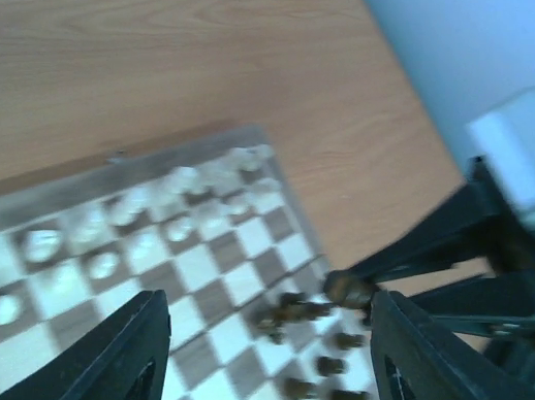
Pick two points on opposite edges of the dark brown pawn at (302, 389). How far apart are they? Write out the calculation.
Real size ≈ 2.5 cm
Edge pixels: (284, 389), (315, 389)
Size in the image = 315 − 284 = 31 px
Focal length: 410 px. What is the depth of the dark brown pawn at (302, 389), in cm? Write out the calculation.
Distance = focal length × real size / size in the image = 410 × 2.5 / 31 = 33.1 cm
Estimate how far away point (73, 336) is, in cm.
25.1
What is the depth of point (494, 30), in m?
0.620
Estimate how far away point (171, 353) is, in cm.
28.0
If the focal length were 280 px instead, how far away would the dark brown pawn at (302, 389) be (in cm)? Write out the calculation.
Distance = focal length × real size / size in the image = 280 × 2.5 / 31 = 22.6 cm
